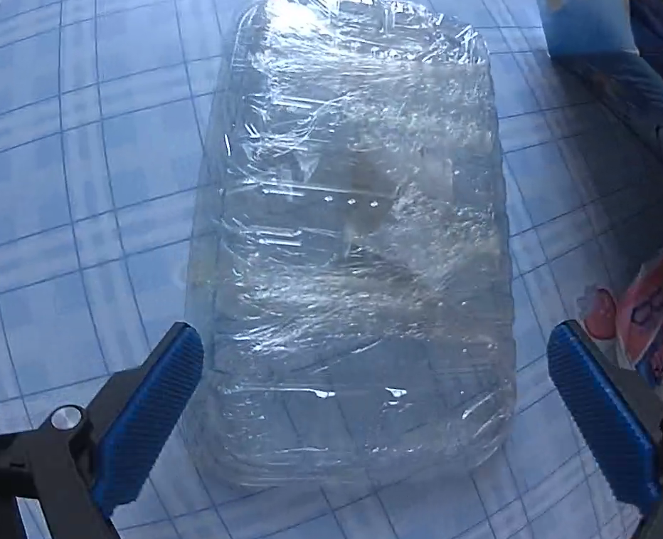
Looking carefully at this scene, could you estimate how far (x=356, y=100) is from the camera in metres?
0.138

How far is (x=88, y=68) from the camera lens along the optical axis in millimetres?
132

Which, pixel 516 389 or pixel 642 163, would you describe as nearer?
pixel 516 389

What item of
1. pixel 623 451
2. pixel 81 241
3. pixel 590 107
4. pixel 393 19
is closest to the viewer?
pixel 623 451

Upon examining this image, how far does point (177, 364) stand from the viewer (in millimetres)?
103

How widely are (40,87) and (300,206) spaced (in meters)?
0.110

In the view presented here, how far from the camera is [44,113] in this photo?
12.6 cm

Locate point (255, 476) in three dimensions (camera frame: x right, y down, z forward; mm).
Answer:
(-25, 64, 124)

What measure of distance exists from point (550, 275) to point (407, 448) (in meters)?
0.090

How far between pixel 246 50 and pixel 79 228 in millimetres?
82

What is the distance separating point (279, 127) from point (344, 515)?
0.420 feet

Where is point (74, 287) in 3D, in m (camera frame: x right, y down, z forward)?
(-0.082, 0.008, 0.122)

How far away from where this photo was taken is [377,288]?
0.130 metres

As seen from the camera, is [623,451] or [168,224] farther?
[168,224]

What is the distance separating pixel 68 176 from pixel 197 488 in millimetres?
108

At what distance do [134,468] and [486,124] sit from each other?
0.506 feet

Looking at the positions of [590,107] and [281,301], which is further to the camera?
[590,107]

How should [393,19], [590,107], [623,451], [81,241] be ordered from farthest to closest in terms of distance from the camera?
[590,107]
[393,19]
[81,241]
[623,451]

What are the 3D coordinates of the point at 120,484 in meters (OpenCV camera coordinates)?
(-0.040, 0.041, 0.068)

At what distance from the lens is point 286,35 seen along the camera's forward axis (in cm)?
13.8

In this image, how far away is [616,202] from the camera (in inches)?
7.11

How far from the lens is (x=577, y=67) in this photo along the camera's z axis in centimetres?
17.2

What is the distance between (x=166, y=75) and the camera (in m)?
0.140
